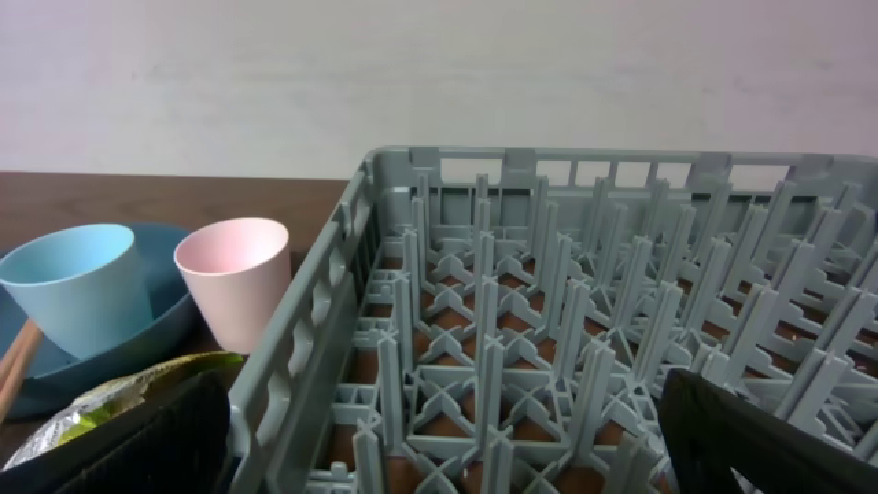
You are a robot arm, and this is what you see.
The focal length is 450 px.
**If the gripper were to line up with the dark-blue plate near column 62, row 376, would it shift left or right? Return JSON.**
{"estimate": "left"}

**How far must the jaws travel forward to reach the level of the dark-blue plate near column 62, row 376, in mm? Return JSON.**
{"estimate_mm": 130}

